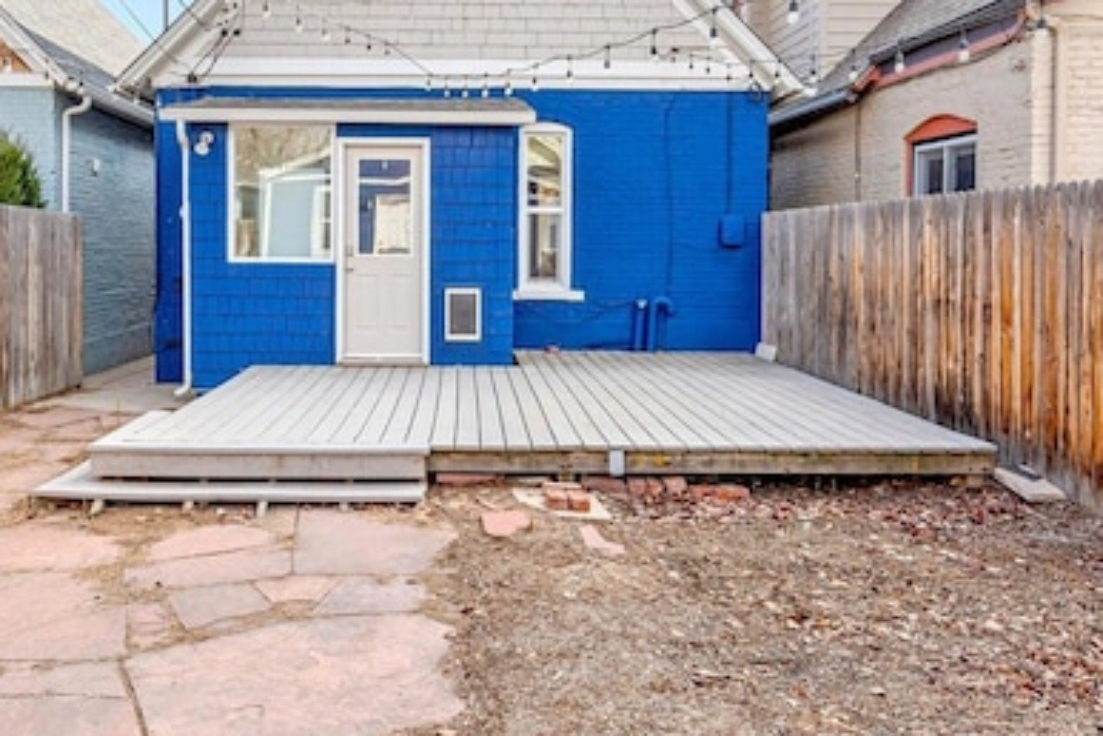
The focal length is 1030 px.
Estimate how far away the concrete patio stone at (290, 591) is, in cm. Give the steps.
Edges: (254, 586), (335, 585)
True size ≈ 34.3 cm
Size in pixels = sqrt((335 - 254)^2 + (586 - 585)^2) = 81 px
Depth = focal length * true size / size in pixels = 1030 * 34.3 / 81 = 436.2 cm
